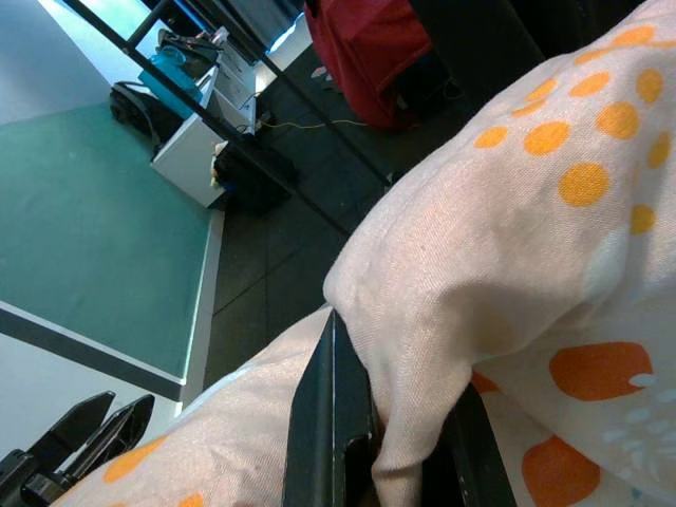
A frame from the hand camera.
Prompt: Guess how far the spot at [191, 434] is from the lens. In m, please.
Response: 0.095 m

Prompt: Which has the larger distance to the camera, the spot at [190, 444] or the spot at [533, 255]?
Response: the spot at [190, 444]

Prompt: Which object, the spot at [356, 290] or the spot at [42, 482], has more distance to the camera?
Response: the spot at [42, 482]

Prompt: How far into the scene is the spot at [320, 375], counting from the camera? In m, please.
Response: 0.071 m

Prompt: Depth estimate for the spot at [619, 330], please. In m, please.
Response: 0.085 m

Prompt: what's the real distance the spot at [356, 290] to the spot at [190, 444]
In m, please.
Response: 0.051 m

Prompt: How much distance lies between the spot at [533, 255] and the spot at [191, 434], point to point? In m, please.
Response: 0.080 m

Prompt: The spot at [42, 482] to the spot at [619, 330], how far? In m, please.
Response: 0.321 m

